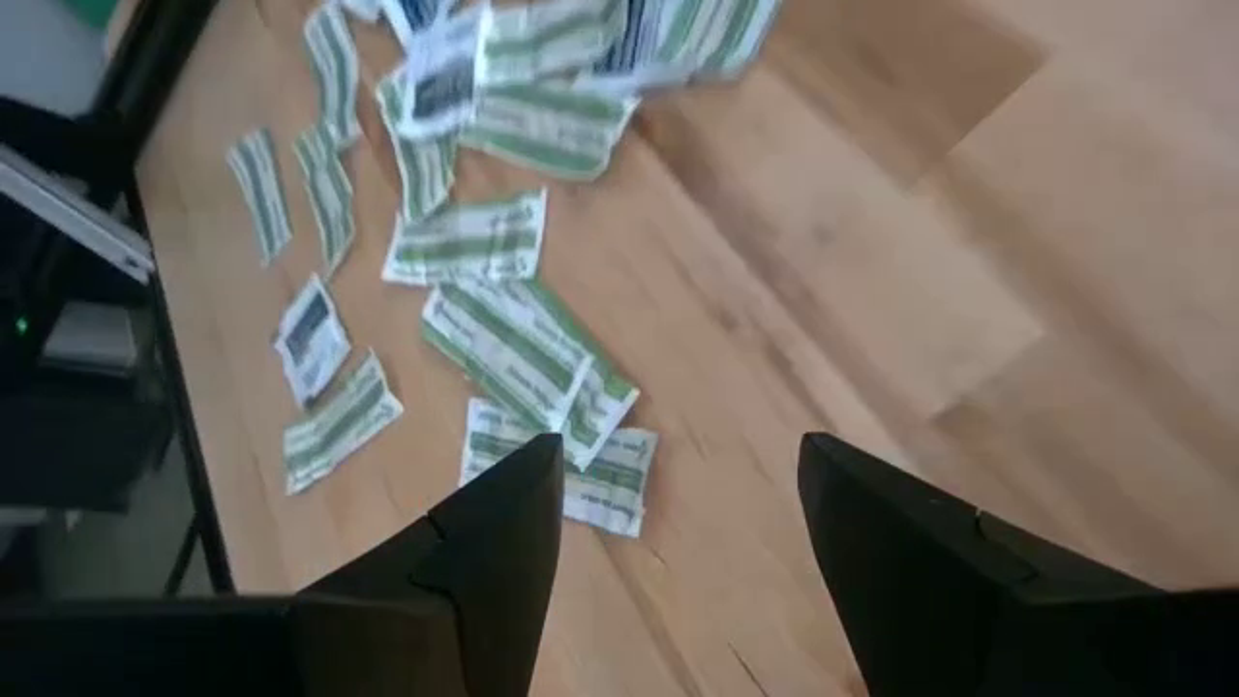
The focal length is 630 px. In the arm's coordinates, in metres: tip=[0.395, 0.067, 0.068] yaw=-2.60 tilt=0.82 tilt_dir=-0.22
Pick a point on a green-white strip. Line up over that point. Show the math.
Green-white strip: pixel (604, 490)
Going straight down, the gripper lands at: (837, 455)
Error right in the picture ~ -0.074 m
Error up in the picture ~ -0.011 m
Picture right, in the arm's axes = (cos(yaw), sin(yaw)) = (cos(-2.60), sin(-2.60)) = (-0.857, -0.516)
Picture up, in the arm's axes = (-sin(yaw), cos(yaw)) = (0.516, -0.857)
Move = error right * picture right + error up * picture up = -0.074 * (-0.857, -0.516) + (-0.011) * (0.516, -0.857) = (0.058, 0.048) m
Goal = tip + move = (0.395, 0.067) + (0.058, 0.048) = (0.453, 0.115) m
Length of the move = sqrt(0.058**2 + 0.048**2) = 0.075 m
Lined up to begin with (within 0.02 m)? 0.075 >= 0.02, so no
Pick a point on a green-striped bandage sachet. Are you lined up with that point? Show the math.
Green-striped bandage sachet: pixel (362, 407)
Going straight down, the gripper lands at: (837, 455)
Error right in the picture ~ -0.208 m
Error up in the picture ~ 0.020 m
Picture right, in the arm's axes = (cos(yaw), sin(yaw)) = (cos(-2.60), sin(-2.60)) = (-0.857, -0.516)
Picture up, in the arm's axes = (-sin(yaw), cos(yaw)) = (0.516, -0.857)
Move = error right * picture right + error up * picture up = -0.208 * (-0.857, -0.516) + 0.020 * (0.516, -0.857) = (0.189, 0.090) m
Goal = tip + move = (0.395, 0.067) + (0.189, 0.090) = (0.584, 0.157) m
Length of the move = sqrt(0.189**2 + 0.090**2) = 0.209 m
Lined up (within 0.02 m)? 0.209 >= 0.02, so no
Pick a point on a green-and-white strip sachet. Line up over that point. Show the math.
Green-and-white strip sachet: pixel (252, 155)
Going straight down, the gripper lands at: (837, 455)
Error right in the picture ~ -0.328 m
Error up in the picture ~ 0.174 m
Picture right, in the arm's axes = (cos(yaw), sin(yaw)) = (cos(-2.60), sin(-2.60)) = (-0.857, -0.516)
Picture up, in the arm's axes = (-sin(yaw), cos(yaw)) = (0.516, -0.857)
Move = error right * picture right + error up * picture up = -0.328 * (-0.857, -0.516) + 0.174 * (0.516, -0.857) = (0.371, 0.020) m
Goal = tip + move = (0.395, 0.067) + (0.371, 0.020) = (0.766, 0.087) m
Length of the move = sqrt(0.371**2 + 0.020**2) = 0.372 m
Lined up to begin with (within 0.02 m)? 0.372 >= 0.02, so no
